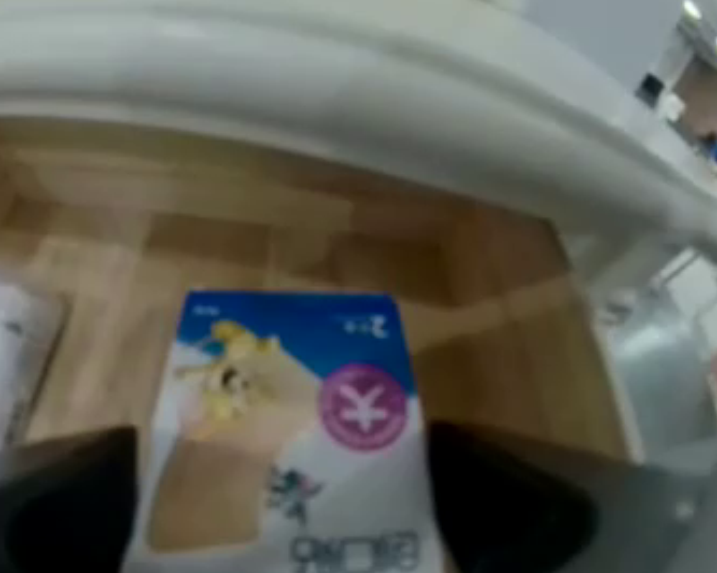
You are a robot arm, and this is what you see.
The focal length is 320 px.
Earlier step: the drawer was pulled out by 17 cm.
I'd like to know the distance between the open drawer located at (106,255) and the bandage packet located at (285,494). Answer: I get 15.8 centimetres.
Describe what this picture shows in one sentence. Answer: A gripper with dark fingers reaches into an open drawer with a wood-look interior, towards a blue and white packet with a yellow cartoon figure and a round purple badge.
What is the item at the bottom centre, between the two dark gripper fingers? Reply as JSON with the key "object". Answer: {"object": "a flat printed packet"}
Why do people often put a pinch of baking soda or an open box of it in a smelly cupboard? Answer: Baking soda helps to absorb and neutralise unpleasant odours.
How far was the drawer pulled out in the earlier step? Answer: The drawer was pulled out by 17 cm.
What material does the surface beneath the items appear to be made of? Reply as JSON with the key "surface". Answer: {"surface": "wood"}
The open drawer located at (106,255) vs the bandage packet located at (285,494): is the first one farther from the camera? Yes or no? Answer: yes
